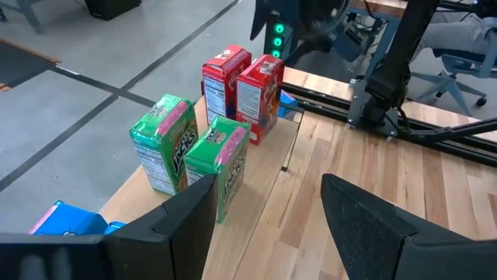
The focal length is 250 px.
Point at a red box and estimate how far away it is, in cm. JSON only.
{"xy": [259, 81], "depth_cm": 33.1}
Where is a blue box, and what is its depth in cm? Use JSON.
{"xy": [66, 220], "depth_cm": 19.3}
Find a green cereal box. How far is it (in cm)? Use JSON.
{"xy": [165, 132], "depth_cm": 26.8}
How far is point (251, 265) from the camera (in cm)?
43.3
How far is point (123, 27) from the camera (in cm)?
280.2
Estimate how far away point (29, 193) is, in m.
1.41
